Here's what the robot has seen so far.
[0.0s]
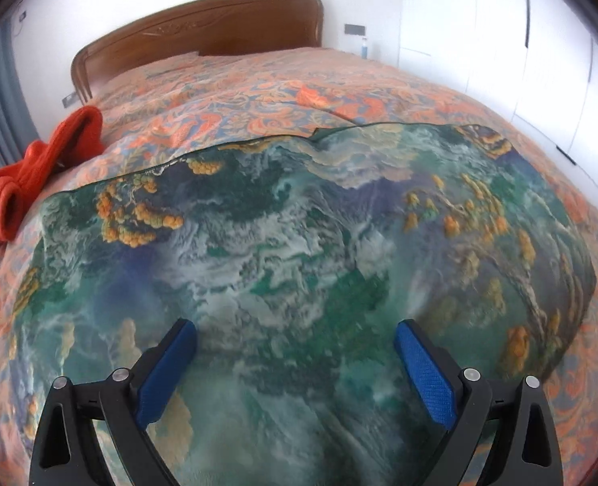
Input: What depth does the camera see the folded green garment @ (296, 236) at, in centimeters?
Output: 12.6 centimetres.
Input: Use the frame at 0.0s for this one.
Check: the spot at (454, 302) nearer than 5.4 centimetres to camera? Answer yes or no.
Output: No.
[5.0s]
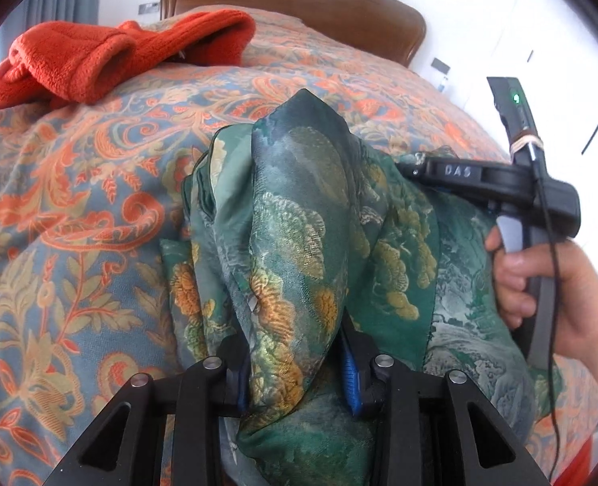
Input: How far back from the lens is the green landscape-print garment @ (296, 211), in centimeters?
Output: 8.2 centimetres.
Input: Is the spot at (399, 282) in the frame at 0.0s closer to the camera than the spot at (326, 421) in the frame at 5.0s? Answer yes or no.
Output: No.
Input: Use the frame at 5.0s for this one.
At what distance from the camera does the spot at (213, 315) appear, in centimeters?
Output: 9.5 centimetres.
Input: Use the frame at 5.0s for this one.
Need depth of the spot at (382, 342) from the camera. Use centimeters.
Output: 10.5 centimetres.
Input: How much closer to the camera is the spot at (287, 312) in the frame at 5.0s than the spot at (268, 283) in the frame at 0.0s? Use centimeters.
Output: 3.7 centimetres.
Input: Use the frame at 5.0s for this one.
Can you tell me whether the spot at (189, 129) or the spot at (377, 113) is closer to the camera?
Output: The spot at (189, 129).
